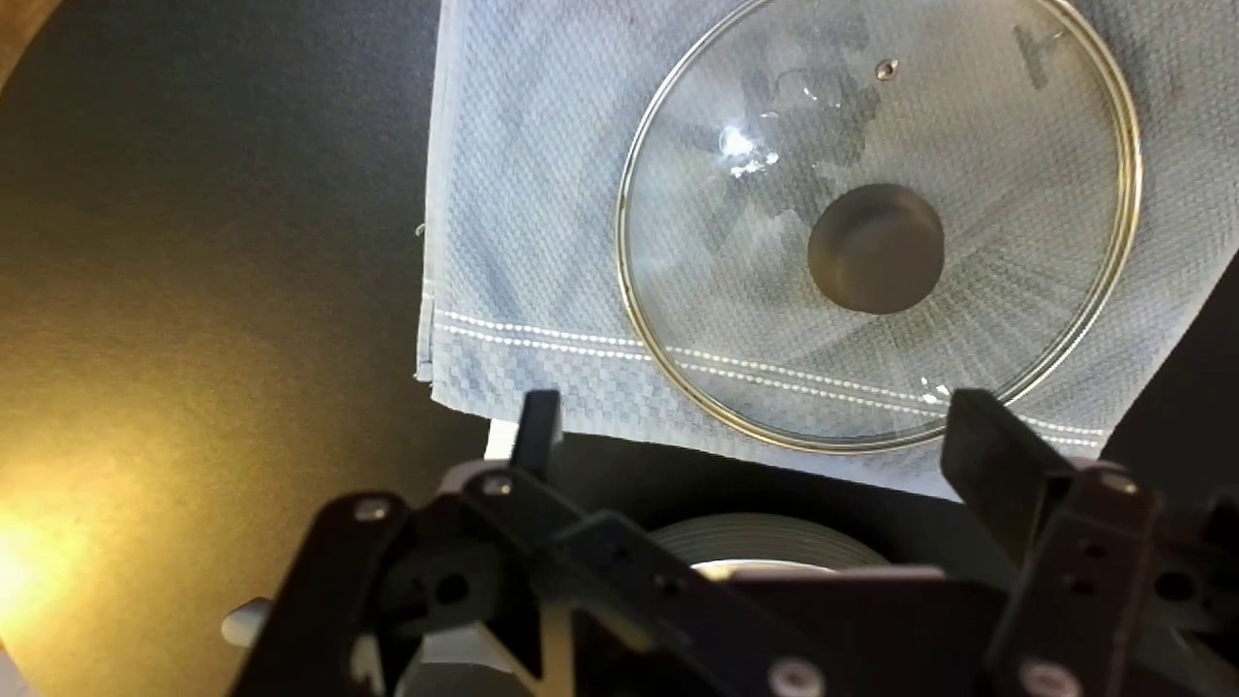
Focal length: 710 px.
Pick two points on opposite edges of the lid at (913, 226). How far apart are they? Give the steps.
Physical size: about 26.6 cm
Opposite edges: (617, 226), (1134, 226)
Size in the image = 1134 - 617 = 517 px
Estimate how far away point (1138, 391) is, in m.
0.401
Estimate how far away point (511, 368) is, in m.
0.423
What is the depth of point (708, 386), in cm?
42.3
